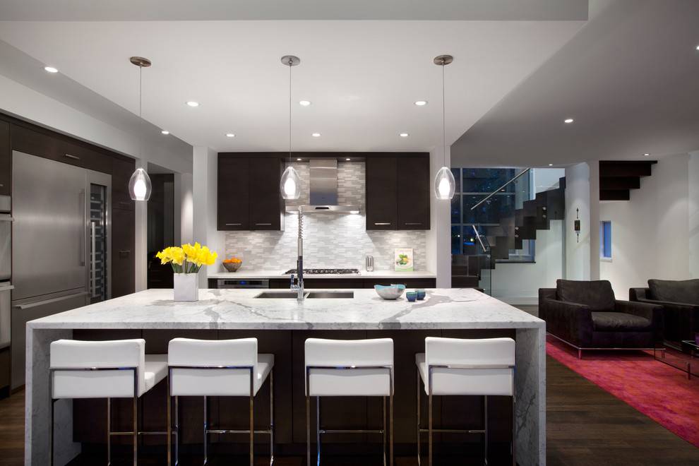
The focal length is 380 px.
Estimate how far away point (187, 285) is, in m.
2.846
